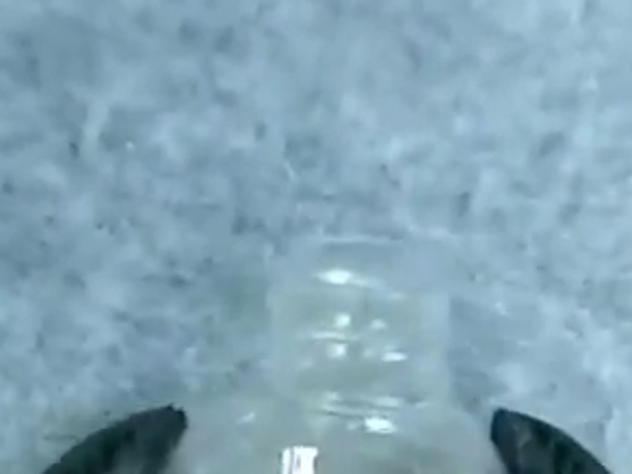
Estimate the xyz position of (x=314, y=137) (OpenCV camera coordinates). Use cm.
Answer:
(0.0, -1.2, 11.3)

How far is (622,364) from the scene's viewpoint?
4.80 inches

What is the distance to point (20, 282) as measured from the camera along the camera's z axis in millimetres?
119

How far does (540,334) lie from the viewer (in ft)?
0.396

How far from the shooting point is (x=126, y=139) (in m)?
0.113

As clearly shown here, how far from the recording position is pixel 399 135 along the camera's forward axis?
0.370 feet

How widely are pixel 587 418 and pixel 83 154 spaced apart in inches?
2.78

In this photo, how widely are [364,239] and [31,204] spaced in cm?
4.0

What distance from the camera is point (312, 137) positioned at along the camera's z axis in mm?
113

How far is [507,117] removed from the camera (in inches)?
4.41

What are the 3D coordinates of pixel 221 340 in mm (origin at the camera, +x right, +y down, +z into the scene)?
(-12, 13, 121)

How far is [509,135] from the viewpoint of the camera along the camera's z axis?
113mm

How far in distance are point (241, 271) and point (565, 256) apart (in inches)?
1.55

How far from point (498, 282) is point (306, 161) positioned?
2.8 cm

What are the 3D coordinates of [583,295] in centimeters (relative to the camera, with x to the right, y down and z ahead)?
(3.3, 0.7, 11.9)

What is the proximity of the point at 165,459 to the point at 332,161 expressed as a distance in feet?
0.127

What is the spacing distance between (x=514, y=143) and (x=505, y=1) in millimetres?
16

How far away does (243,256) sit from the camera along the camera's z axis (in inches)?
4.63
